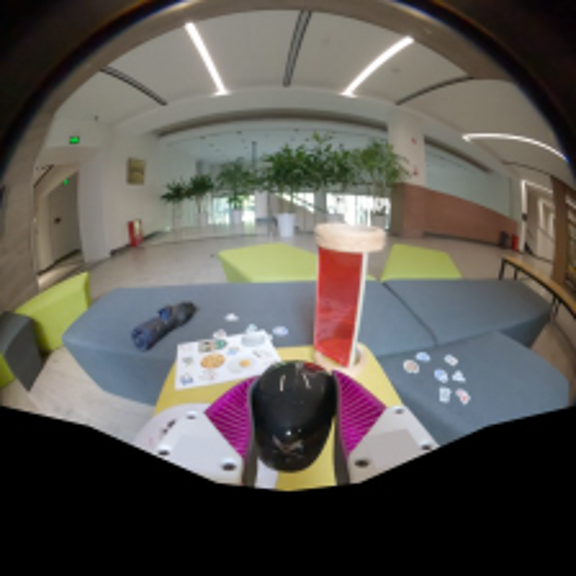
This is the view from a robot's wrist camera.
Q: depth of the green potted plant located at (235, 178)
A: Roughly 5.292 m.
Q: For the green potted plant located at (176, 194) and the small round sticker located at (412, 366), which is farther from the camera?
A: The green potted plant, I'd say.
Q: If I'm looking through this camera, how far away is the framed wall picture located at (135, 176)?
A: About 3.762 m from the camera.
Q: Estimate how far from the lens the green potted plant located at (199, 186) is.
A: It's roughly 5.261 m from the lens.
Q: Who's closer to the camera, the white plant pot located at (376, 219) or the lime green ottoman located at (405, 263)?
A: Should be the lime green ottoman.
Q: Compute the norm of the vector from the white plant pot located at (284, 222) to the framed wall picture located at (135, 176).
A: About 3.754 m.
